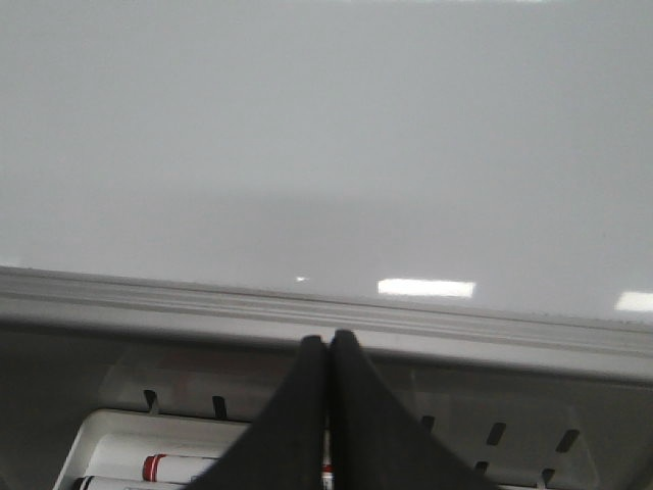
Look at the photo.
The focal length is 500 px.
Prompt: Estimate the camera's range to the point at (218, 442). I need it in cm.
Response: The point at (218, 442) sits about 29.6 centimetres away.

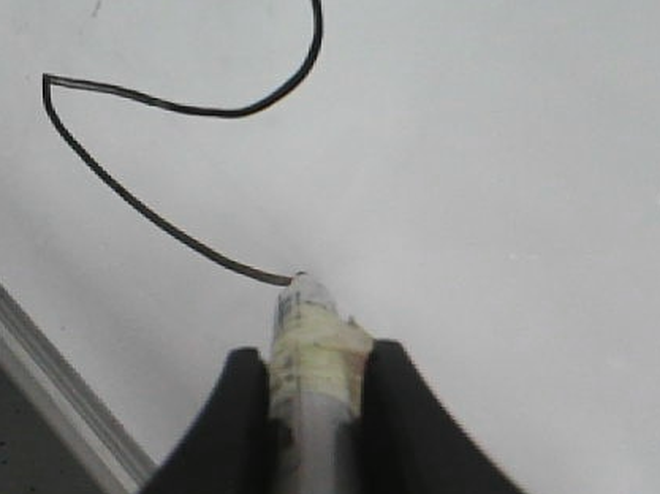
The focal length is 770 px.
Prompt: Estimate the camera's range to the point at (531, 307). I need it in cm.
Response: The point at (531, 307) sits about 18.6 centimetres away.

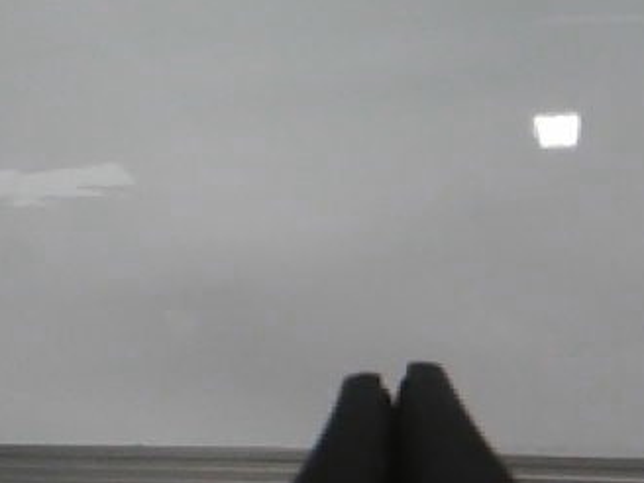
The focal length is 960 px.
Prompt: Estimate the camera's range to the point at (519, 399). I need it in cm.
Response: The point at (519, 399) sits about 20.3 centimetres away.

